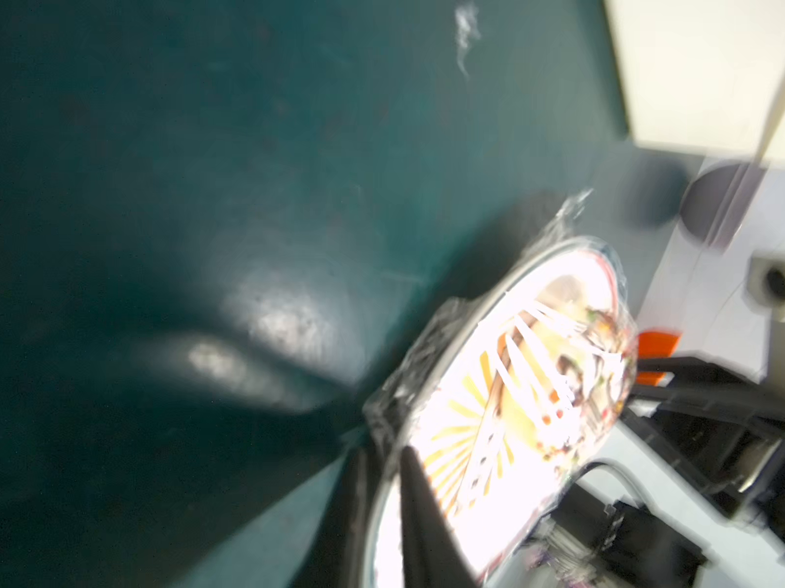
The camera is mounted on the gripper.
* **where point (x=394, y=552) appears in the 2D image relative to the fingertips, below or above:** below
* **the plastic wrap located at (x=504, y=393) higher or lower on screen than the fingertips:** higher
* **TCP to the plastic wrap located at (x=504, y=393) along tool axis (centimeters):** 3
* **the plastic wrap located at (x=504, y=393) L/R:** right
